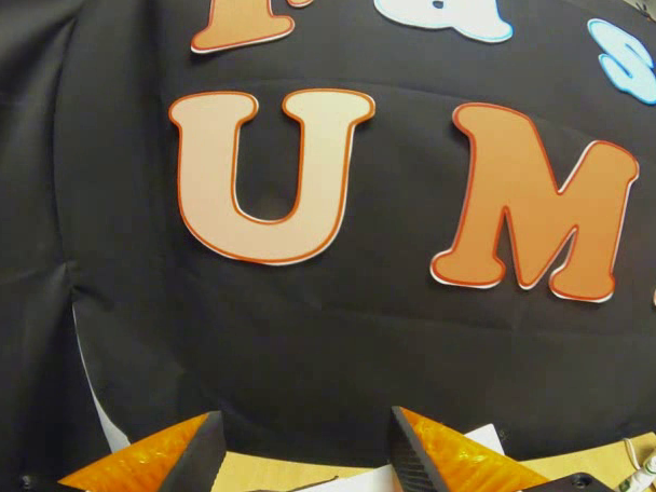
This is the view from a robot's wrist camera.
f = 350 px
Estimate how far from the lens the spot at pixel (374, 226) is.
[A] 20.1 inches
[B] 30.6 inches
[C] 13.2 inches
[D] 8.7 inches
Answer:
A
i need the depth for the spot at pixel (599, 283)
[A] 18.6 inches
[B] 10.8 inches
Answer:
A
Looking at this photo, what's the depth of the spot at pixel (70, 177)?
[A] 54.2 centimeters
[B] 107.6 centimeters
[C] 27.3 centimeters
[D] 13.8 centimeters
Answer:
A
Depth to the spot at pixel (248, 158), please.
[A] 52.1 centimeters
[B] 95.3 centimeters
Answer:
A
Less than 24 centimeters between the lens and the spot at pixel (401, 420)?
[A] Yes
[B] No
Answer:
A
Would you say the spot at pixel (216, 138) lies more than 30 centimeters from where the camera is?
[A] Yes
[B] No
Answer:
A
